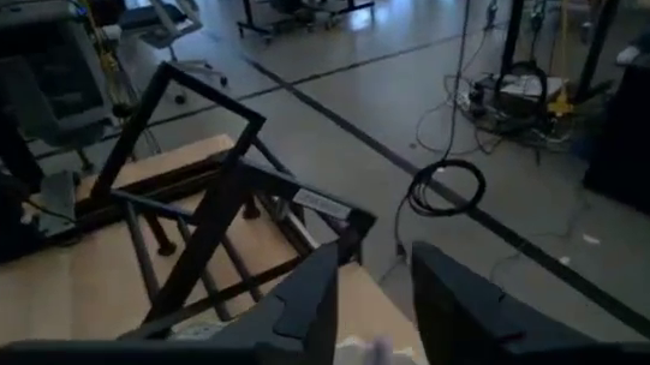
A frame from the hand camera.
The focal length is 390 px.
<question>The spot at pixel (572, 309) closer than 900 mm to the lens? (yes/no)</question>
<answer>No</answer>
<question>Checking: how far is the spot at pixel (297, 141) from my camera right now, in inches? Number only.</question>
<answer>91.8</answer>
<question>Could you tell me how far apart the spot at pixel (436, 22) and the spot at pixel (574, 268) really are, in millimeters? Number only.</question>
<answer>3307</answer>
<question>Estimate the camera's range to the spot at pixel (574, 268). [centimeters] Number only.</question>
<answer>138.8</answer>
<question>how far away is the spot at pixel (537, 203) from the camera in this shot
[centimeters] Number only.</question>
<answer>169.1</answer>
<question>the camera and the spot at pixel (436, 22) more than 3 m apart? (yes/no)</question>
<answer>Yes</answer>
